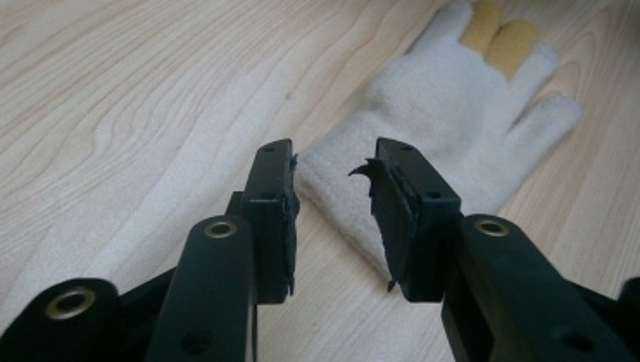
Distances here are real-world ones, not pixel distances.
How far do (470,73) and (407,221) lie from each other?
0.150 meters

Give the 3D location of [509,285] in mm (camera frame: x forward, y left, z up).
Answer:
(61, -31, -17)

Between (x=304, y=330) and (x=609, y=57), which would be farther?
(x=609, y=57)

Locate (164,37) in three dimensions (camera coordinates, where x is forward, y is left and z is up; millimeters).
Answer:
(195, 83, 77)

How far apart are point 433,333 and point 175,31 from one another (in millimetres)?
196

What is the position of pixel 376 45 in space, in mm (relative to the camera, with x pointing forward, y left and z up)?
(225, -34, 81)

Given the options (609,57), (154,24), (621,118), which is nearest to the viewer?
(154,24)

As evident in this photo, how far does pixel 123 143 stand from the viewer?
0.544ft

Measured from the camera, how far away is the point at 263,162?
9.8 centimetres

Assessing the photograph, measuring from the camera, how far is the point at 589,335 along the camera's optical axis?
5.3 cm

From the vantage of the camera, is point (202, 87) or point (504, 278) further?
point (202, 87)

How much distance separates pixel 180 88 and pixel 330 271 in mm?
115

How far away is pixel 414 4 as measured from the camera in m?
0.250

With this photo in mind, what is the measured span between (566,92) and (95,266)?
28.0cm

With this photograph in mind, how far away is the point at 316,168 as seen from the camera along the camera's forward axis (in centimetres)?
17.3

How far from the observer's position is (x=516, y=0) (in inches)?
10.88

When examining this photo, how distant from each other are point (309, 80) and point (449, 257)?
14.5cm

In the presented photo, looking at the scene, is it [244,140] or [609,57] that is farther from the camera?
[609,57]

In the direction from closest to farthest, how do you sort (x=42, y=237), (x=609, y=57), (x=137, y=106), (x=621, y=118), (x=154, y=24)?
1. (x=42, y=237)
2. (x=137, y=106)
3. (x=154, y=24)
4. (x=621, y=118)
5. (x=609, y=57)

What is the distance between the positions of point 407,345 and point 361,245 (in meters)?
0.044

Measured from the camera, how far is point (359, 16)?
9.19 inches

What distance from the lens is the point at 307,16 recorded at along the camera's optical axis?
22.4cm

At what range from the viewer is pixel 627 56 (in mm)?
273
